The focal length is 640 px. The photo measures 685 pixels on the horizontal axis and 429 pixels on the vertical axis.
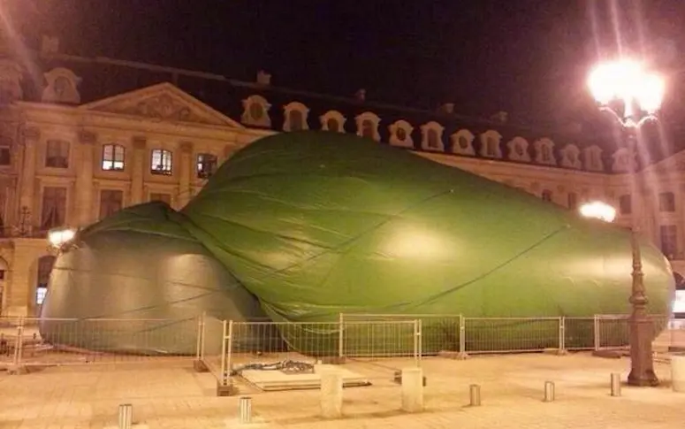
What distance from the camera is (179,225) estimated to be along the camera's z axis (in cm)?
1844

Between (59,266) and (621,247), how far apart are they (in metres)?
16.8

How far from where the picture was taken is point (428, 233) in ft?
58.3

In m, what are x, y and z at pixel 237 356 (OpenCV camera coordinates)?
(-2.84, 3.85, 17.41)

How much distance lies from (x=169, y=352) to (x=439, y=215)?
27.2 ft

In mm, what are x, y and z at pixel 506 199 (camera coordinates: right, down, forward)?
(5026, -459, 19688)

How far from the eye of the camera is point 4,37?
43.7 metres

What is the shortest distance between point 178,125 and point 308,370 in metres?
34.7

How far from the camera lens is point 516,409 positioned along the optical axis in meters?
10.6

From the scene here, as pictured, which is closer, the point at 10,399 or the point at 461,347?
the point at 10,399

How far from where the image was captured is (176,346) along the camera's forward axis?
1716cm

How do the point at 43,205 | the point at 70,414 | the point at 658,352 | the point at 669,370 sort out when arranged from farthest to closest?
the point at 43,205, the point at 658,352, the point at 669,370, the point at 70,414

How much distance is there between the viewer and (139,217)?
18.8 m

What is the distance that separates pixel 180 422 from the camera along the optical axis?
945 centimetres

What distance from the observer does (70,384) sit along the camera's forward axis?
508 inches

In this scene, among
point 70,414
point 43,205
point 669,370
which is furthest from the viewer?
point 43,205

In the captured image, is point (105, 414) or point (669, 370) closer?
point (105, 414)

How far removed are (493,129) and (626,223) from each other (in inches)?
617

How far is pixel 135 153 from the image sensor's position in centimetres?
4459

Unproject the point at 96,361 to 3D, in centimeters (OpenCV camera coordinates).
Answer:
(-623, 372, 1633)

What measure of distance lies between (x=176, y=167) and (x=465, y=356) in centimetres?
3279

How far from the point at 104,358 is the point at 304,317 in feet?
17.4

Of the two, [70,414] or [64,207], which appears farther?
[64,207]
